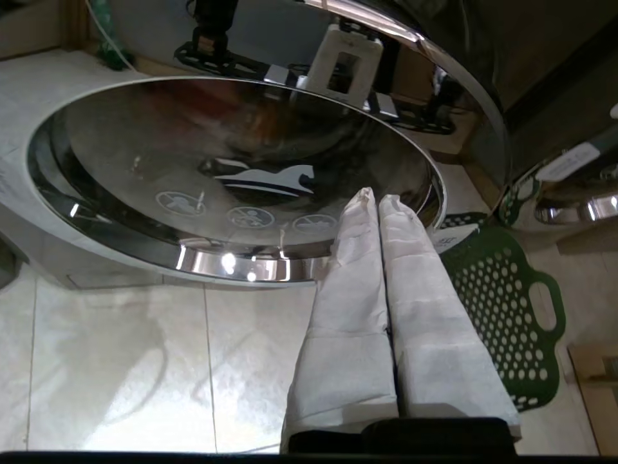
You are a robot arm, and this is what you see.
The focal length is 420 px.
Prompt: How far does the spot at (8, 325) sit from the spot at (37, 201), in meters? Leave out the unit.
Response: 0.585

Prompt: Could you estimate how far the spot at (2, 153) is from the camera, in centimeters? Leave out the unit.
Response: 41.7

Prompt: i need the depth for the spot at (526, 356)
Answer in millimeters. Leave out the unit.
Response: 885

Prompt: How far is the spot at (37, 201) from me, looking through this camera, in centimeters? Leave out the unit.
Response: 48.8

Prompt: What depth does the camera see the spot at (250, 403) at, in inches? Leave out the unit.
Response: 38.0

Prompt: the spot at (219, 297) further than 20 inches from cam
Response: yes

